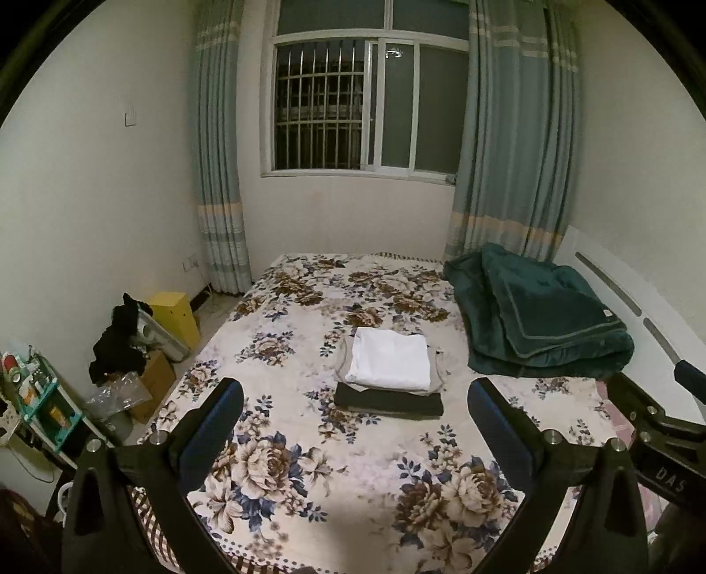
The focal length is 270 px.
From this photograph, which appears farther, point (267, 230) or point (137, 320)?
point (267, 230)

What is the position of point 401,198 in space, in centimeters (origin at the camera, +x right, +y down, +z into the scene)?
(29.3, -61.0, 159.9)

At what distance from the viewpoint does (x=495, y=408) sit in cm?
9.7

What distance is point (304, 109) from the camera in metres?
1.535

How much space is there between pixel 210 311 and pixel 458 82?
2.388m

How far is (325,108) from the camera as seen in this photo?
1.513 metres

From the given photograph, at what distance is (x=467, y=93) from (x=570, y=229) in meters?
1.010

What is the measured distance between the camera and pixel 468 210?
146.7cm

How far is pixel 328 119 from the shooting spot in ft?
5.095

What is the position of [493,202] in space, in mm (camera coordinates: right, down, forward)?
(836, -567, 1397)

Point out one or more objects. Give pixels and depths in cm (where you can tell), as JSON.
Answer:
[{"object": "white folded garment", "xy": [391, 360], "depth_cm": 71.5}, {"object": "floral bed sheet", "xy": [309, 442]}, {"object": "folded dark green blanket", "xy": [543, 318], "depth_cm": 75.1}, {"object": "white headboard", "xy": [640, 309]}, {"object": "small shelf", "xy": [42, 398]}, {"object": "yellow box", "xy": [177, 316], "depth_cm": 135.2}]

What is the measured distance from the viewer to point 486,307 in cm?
91.9

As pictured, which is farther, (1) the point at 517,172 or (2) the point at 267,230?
(2) the point at 267,230

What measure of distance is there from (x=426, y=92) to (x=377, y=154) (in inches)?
21.65

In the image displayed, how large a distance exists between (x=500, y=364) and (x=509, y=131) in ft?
4.253

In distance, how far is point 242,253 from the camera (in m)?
1.903

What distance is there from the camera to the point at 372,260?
5.217ft
